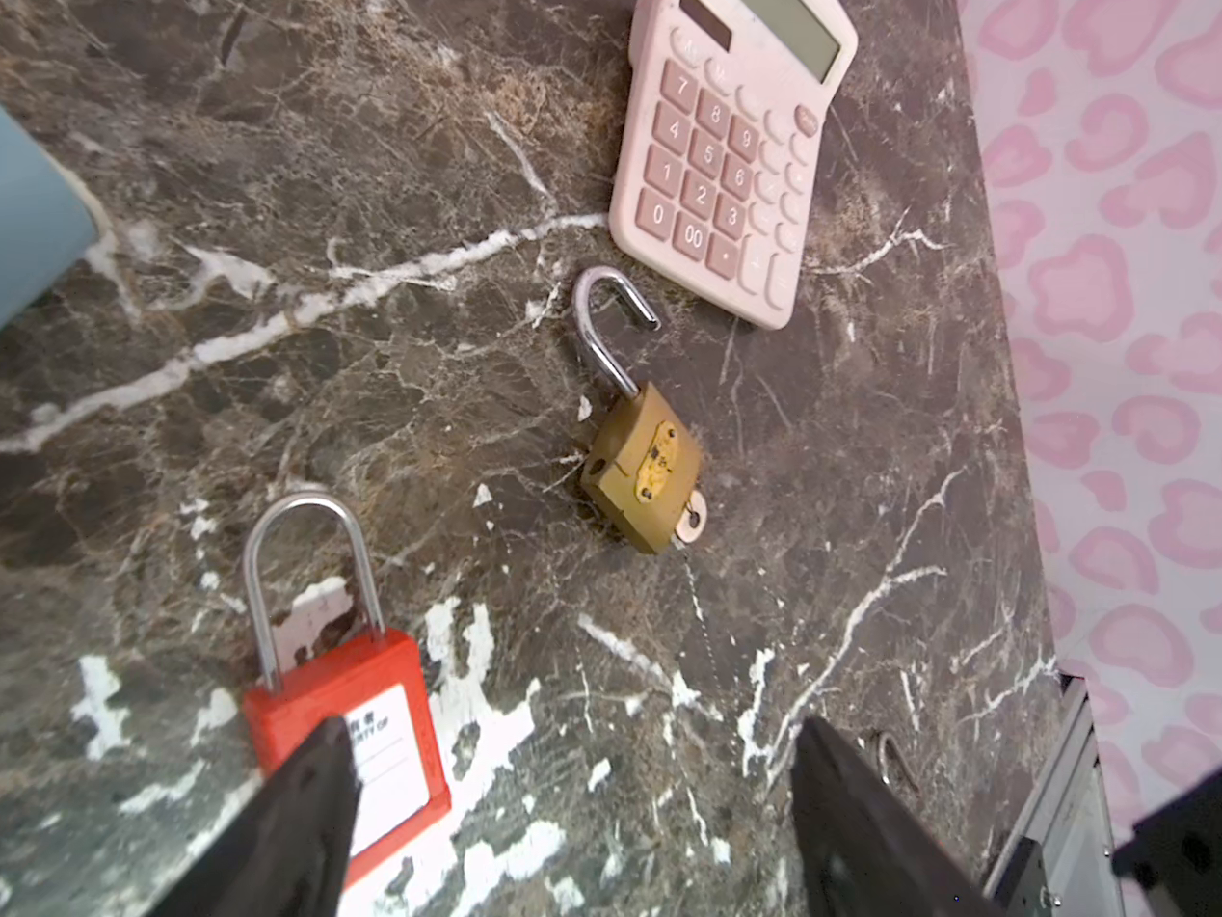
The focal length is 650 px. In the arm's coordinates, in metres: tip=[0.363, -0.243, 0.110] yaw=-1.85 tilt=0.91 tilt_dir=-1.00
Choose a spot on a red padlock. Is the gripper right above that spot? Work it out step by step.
Red padlock: at (364, 684)
Where the gripper would land: (325, 652)
Offset right in the image ~ 0.007 m
Offset up in the image ~ -0.007 m
Image right, in the arm's axes = (cos(yaw), sin(yaw)) = (cos(-1.85), sin(-1.85)) = (-0.276, -0.961)
Image up, in the arm's axes = (-sin(yaw), cos(yaw)) = (0.961, -0.276)
Move = offset right * image right + offset up * image up = 0.007 * (-0.276, -0.961) + (-0.007) * (0.961, -0.276) = (-0.009, -0.005) m
New position = tip + move = (0.363, -0.243) + (-0.009, -0.005) = (0.354, -0.248) m
Length of the move = sqrt((-0.009)**2 + (-0.005)**2) = 0.010 m
Lined up (within 0.02 m)? 0.010 < 0.02, so yes
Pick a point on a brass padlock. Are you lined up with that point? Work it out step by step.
Brass padlock: at (640, 467)
Where the gripper would land: (325, 652)
Offset right in the image ~ 0.107 m
Offset up in the image ~ 0.045 m
Image right, in the arm's axes = (cos(yaw), sin(yaw)) = (cos(-1.85), sin(-1.85)) = (-0.276, -0.961)
Image up, in the arm's axes = (-sin(yaw), cos(yaw)) = (0.961, -0.276)
Move = offset right * image right + offset up * image up = 0.107 * (-0.276, -0.961) + 0.045 * (0.961, -0.276) = (0.014, -0.115) m
New position = tip + move = (0.363, -0.243) + (0.014, -0.115) = (0.377, -0.358) m
Length of the move = sqrt(0.014**2 + (-0.115)**2) = 0.116 m
Lined up (within 0.02 m)? 0.116 >= 0.02, so no
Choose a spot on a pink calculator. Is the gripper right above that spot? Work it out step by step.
Pink calculator: at (743, 37)
Where the gripper would land: (325, 652)
Offset right in the image ~ 0.162 m
Offset up in the image ~ 0.221 m
Image right, in the arm's axes = (cos(yaw), sin(yaw)) = (cos(-1.85), sin(-1.85)) = (-0.276, -0.961)
Image up, in the arm's axes = (-sin(yaw), cos(yaw)) = (0.961, -0.276)
Move = offset right * image right + offset up * image up = 0.162 * (-0.276, -0.961) + 0.221 * (0.961, -0.276) = (0.168, -0.217) m
New position = tip + move = (0.363, -0.243) + (0.168, -0.217) = (0.531, -0.460) m
Length of the move = sqrt(0.168**2 + (-0.217)**2) = 0.274 m
Lined up (within 0.02 m)? 0.274 >= 0.02, so no
